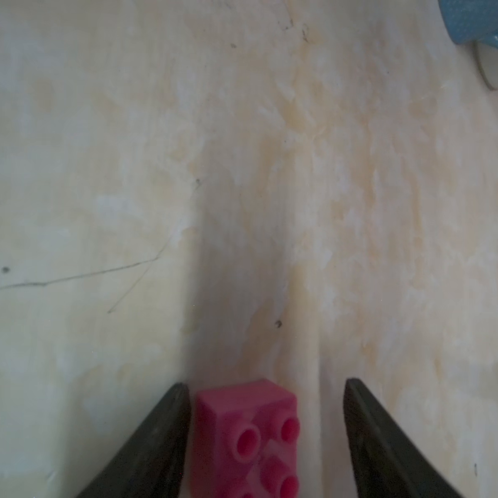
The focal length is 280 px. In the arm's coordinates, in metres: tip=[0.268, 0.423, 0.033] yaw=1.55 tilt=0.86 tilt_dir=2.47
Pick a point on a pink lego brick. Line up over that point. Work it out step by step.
Pink lego brick: pixel (248, 435)
Where the gripper would land: (267, 398)
Offset right in the image ≈ -0.009 m
Offset up in the image ≈ -0.008 m
Image right, in the arm's axes = (cos(yaw), sin(yaw)) = (cos(1.55), sin(1.55)) = (0.021, 1.000)
Image up, in the arm's axes = (-sin(yaw), cos(yaw)) = (-1.000, 0.021)
Move = offset right × image right + offset up × image up = -0.009 × (0.021, 1.000) + (-0.008) × (-1.000, 0.021) = (0.008, -0.009) m
Goal = tip + move = (0.268, 0.423) + (0.008, -0.009) = (0.276, 0.414) m
Distance to move = √(0.008² + (-0.009)²) = 0.012 m
Lined up already (within 0.02 m)? 0.012 < 0.02, so yes
